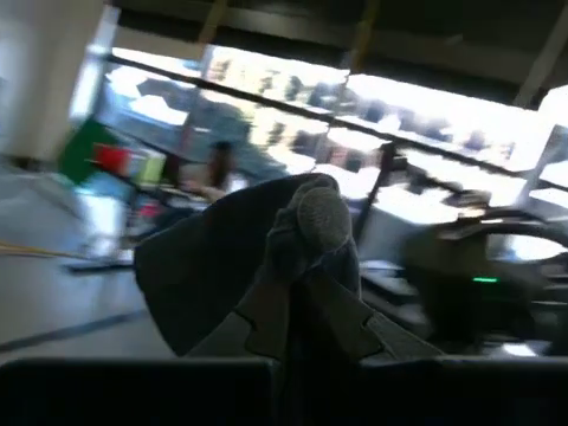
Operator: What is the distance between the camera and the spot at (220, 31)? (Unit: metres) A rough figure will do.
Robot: 4.1 m
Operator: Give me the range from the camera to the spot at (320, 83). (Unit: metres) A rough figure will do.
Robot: 3.6 m
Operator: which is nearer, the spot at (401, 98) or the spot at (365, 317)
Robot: The spot at (365, 317)
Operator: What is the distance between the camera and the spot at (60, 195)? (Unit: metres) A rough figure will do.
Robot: 4.2 m
